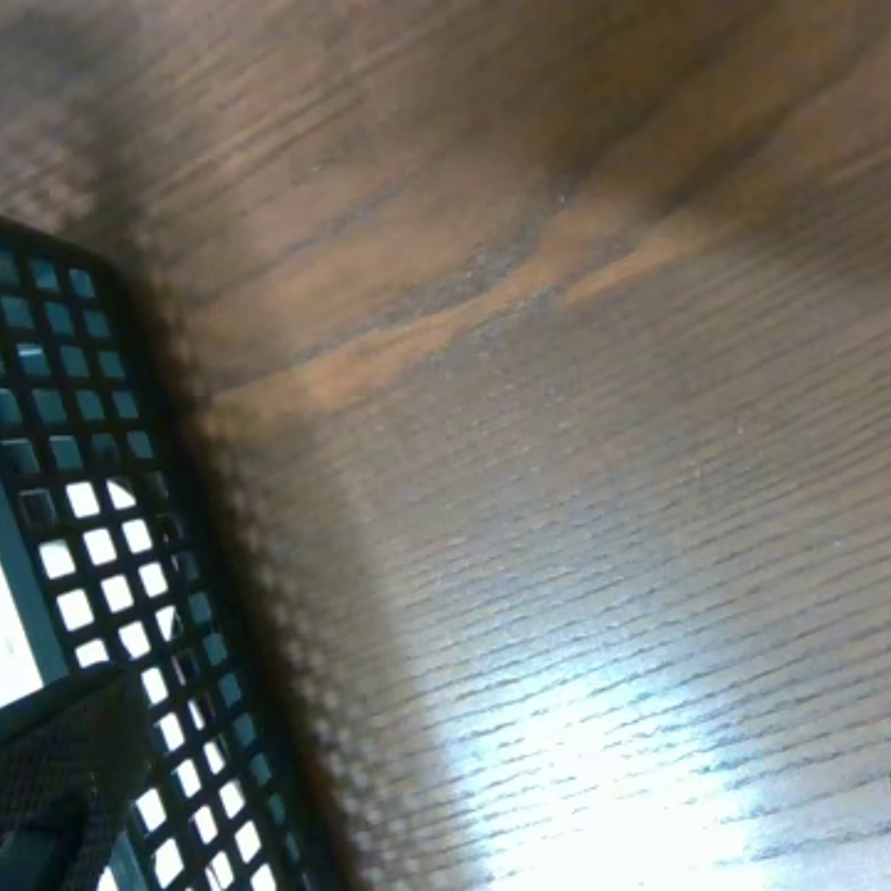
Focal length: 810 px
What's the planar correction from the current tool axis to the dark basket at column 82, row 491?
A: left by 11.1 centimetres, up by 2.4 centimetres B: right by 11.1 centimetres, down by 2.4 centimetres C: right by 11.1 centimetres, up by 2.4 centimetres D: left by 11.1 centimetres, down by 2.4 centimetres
D
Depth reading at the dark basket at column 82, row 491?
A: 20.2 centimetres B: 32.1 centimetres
A
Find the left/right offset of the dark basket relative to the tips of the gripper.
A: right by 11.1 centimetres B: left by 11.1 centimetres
B
